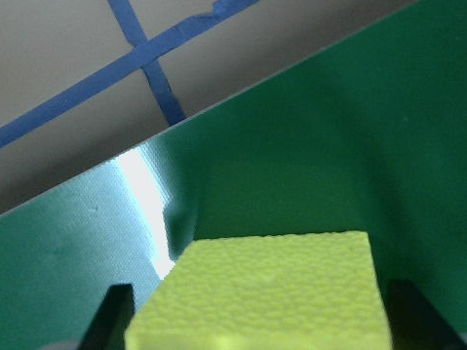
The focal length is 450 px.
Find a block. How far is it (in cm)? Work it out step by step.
Pixel: (267, 297)
Endpoints: (151, 298), (381, 298)
Apparent span = 381 - 151 = 230 px
Real span: about 6.1 cm
Distance = focal length * real span / apparent span = 450 * 6.1 / 230 = 11.9 cm
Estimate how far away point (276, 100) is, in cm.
14.9
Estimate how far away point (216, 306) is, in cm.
11.7
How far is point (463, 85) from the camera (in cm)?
13.6
